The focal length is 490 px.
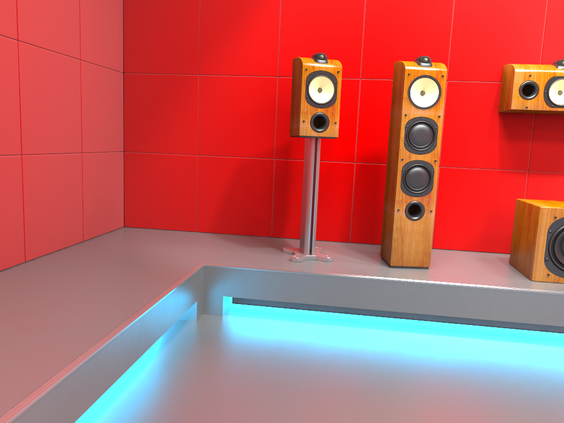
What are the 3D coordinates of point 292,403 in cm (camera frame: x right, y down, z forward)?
(3, 64, 163)

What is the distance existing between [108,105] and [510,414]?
261 centimetres

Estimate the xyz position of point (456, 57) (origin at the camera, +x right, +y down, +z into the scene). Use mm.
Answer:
(1007, -892, 2821)

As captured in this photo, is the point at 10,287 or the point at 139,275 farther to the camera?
the point at 139,275

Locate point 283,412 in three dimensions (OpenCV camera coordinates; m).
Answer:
(0.01, 0.65, 1.57)

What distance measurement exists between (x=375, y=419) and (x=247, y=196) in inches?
71.2

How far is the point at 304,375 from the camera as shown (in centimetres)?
182

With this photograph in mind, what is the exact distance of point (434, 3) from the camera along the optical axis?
2.80 metres

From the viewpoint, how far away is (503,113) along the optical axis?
283 cm

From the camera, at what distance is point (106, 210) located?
9.90 feet

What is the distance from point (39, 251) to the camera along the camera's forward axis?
2389mm

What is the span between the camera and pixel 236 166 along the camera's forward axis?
3.10 m

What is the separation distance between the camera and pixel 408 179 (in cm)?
241

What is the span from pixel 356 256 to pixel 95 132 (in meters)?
1.66

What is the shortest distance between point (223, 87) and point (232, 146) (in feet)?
1.19

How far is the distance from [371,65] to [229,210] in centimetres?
124

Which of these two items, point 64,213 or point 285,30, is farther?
point 285,30

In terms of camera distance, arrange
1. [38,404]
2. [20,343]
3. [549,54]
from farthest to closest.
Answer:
[549,54], [20,343], [38,404]

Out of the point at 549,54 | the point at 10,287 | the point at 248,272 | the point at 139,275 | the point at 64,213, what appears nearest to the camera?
the point at 10,287

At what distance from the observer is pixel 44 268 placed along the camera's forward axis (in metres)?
2.20

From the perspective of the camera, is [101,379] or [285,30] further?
[285,30]

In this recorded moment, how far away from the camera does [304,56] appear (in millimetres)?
2944

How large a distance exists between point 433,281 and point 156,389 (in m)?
1.30
